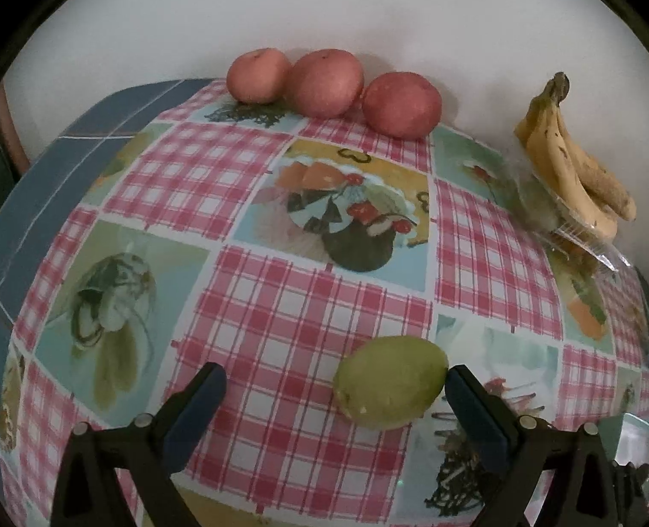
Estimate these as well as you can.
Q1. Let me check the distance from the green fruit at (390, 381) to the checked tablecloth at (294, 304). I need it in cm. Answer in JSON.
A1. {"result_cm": 6.3}

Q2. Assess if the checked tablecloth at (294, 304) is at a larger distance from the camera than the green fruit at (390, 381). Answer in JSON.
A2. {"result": true}

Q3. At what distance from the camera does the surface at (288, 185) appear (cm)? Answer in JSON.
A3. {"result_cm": 17.2}

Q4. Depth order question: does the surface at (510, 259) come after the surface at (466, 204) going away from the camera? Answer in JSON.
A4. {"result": false}

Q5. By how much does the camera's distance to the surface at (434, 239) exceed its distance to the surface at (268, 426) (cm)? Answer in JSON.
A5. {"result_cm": 6.3}

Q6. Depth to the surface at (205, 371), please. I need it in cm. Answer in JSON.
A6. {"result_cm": 8.8}

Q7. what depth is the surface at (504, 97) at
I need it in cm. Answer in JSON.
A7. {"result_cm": 21.9}

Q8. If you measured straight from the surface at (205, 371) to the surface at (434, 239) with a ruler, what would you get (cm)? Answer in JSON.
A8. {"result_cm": 15.2}

